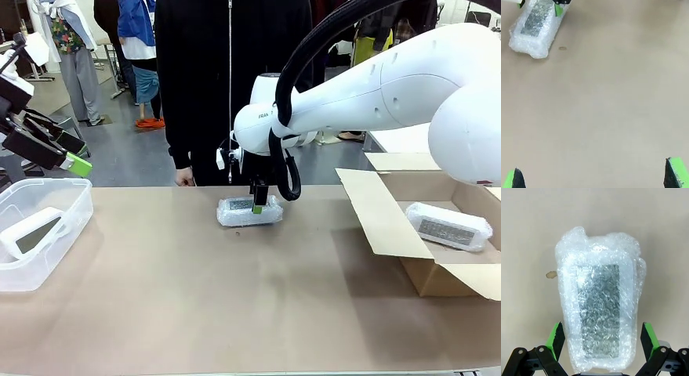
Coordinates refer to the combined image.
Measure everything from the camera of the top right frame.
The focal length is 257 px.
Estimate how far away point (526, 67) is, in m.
0.537
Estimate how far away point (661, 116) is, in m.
0.481
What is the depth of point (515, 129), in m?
0.491
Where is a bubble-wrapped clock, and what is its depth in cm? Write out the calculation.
Pixel: (535, 27)
Endpoints: (518, 17), (556, 34)
Apparent size = √((556 - 518)² + (34 - 17)²) = 42 px
Physical size ≈ 9.0 cm
Distance = focal length · physical size / apparent size = 257 · 9.0 / 42 = 55.1 cm
